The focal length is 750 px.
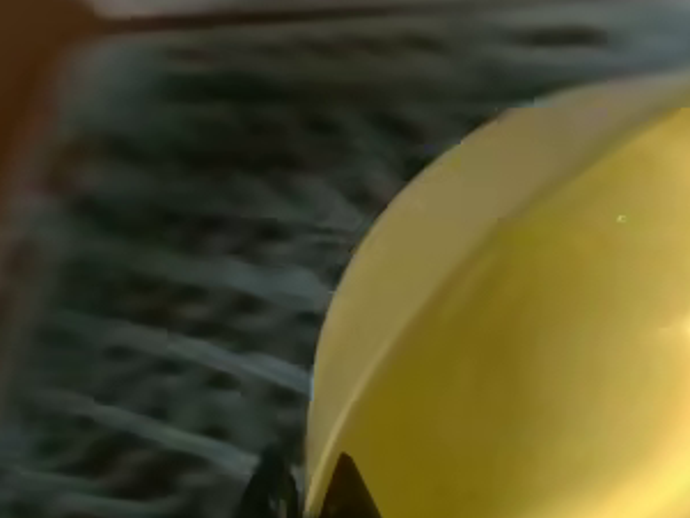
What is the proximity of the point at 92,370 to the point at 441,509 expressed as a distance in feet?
1.491

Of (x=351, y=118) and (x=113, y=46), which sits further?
(x=113, y=46)

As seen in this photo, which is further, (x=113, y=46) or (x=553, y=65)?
(x=113, y=46)

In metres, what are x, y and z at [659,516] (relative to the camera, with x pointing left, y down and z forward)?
(-0.060, 0.049, 0.145)

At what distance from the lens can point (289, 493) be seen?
8.1 centimetres

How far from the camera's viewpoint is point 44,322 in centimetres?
58.0

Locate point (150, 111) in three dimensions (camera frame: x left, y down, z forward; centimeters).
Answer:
(16.2, -12.3, 60.7)

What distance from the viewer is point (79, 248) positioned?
59.1 cm

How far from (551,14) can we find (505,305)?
1.170ft

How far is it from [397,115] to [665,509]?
36.7 cm

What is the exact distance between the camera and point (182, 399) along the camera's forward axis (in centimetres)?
49.8

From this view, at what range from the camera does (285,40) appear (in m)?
0.560

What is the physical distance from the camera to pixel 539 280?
13.4 centimetres

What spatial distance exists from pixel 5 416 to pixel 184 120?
265 mm

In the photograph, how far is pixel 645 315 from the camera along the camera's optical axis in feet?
0.459

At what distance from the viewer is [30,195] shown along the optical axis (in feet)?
2.087

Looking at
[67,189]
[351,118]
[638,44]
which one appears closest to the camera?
[638,44]

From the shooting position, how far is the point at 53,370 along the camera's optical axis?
21.92 inches

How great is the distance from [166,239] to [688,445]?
452 millimetres

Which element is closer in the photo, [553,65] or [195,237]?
[553,65]

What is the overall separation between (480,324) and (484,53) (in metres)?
0.361

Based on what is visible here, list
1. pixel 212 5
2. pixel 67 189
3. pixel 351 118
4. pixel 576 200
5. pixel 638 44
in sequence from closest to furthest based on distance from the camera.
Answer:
pixel 576 200 → pixel 638 44 → pixel 351 118 → pixel 67 189 → pixel 212 5

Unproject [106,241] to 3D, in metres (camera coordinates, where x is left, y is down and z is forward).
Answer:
(0.187, -0.014, 0.577)
